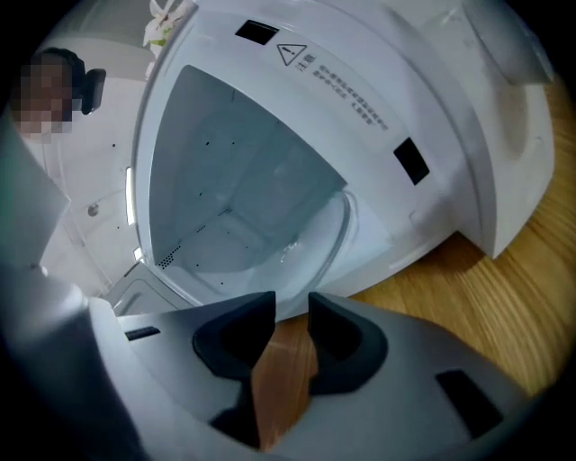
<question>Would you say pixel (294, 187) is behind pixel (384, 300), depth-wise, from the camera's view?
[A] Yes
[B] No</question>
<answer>A</answer>
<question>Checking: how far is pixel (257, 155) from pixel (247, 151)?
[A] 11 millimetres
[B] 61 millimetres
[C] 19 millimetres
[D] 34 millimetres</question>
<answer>D</answer>
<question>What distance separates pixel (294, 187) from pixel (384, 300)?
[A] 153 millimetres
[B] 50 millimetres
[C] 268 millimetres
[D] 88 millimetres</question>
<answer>C</answer>
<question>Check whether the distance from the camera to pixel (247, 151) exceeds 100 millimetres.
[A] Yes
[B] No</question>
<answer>A</answer>
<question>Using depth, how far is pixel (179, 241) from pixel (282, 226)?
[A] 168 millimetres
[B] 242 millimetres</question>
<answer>B</answer>
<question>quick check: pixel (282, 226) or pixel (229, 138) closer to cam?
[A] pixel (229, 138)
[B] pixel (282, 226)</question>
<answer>A</answer>
